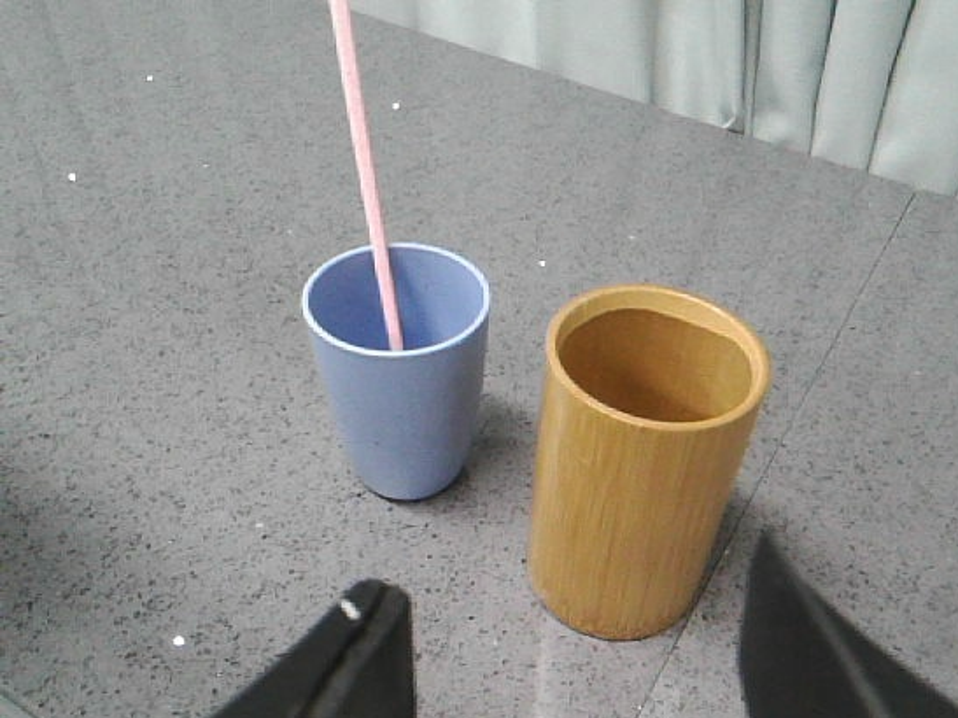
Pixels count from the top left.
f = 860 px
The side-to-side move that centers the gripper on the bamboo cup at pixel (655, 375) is 1.5 inches to the right.
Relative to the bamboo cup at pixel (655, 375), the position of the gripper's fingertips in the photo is lower.
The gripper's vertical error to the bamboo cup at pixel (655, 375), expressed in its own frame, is 1.8 inches down.
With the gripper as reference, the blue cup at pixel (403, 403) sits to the left.
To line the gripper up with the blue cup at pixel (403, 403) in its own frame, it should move 2.7 inches to the left and 2.2 inches down.
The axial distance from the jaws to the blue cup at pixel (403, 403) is 9.3 inches.
